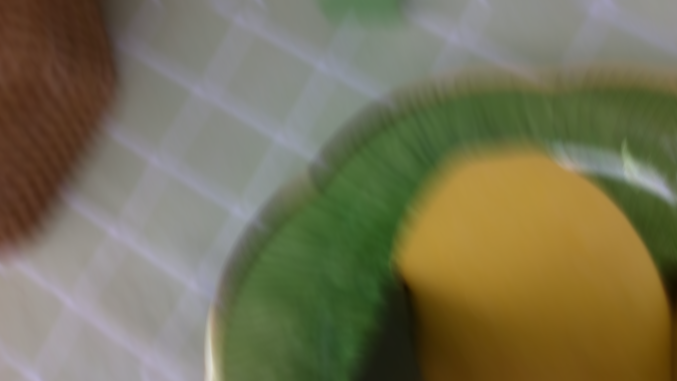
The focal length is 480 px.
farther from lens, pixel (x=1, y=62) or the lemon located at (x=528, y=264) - pixel (x=1, y=62)
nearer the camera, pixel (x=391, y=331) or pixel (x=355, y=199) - pixel (x=391, y=331)
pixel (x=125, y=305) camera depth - 246 millimeters
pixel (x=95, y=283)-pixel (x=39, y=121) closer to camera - pixel (x=39, y=121)
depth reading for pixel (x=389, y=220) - 211 millimeters
